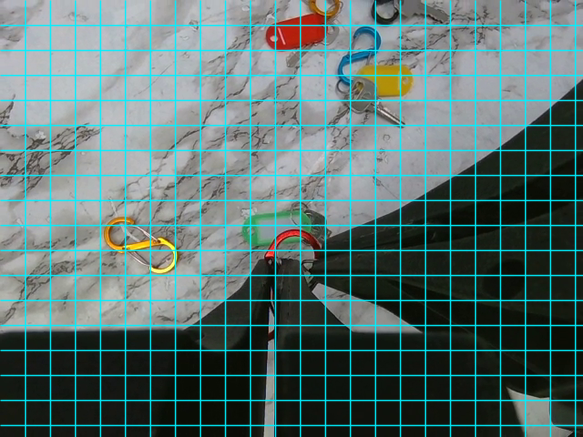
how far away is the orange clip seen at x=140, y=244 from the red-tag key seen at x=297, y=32 about 7.6 inches
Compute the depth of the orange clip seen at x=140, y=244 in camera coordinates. about 9.2 inches
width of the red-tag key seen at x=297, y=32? about 0.9 inches
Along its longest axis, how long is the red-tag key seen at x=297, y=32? about 1.9 inches
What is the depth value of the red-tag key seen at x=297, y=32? about 10.6 inches
